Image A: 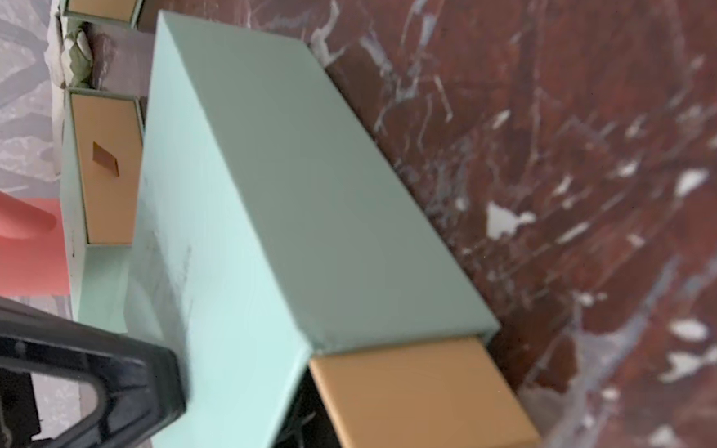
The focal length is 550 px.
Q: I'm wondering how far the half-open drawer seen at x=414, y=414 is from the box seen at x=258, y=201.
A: approximately 4.1 cm
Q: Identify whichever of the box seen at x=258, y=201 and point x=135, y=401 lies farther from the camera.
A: point x=135, y=401
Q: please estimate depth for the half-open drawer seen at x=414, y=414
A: approximately 7.3 cm
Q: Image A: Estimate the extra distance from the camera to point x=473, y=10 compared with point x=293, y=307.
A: approximately 2.1 cm
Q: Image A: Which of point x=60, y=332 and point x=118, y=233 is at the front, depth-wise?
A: point x=60, y=332
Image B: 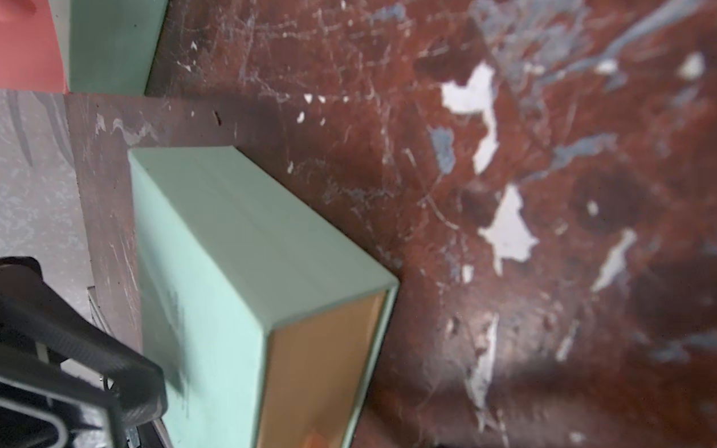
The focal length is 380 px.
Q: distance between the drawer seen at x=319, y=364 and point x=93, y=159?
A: approximately 40.3 cm
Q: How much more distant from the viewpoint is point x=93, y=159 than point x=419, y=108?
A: approximately 30.1 cm
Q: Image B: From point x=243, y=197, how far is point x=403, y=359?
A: approximately 6.0 cm
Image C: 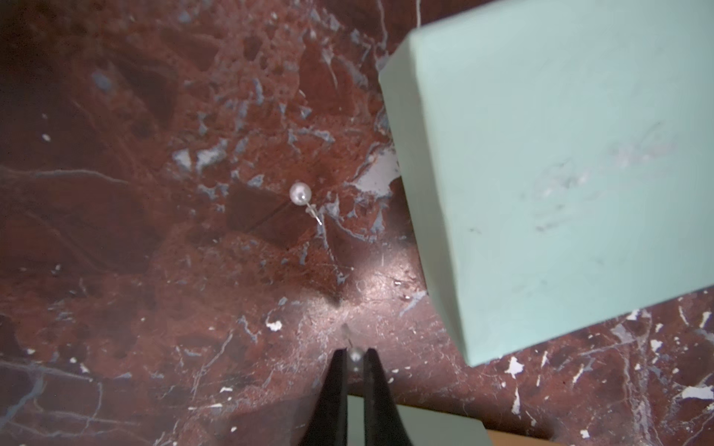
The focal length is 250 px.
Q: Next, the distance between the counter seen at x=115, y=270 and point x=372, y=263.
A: approximately 10.3 cm
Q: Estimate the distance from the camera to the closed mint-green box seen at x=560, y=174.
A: approximately 6.5 cm
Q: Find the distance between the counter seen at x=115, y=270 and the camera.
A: approximately 9.9 cm
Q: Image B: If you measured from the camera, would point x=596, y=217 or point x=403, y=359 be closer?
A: point x=596, y=217
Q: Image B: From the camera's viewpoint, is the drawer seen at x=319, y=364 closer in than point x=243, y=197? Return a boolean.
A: true
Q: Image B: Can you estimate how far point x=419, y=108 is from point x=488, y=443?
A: approximately 6.6 cm
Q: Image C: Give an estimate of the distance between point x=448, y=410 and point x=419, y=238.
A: approximately 10.5 cm
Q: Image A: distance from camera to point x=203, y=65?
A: approximately 11.8 cm
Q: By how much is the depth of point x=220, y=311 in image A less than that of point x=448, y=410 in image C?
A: 3.9 cm
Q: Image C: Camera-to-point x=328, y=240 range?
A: approximately 10.3 cm
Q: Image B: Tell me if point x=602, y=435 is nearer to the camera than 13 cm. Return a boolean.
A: true
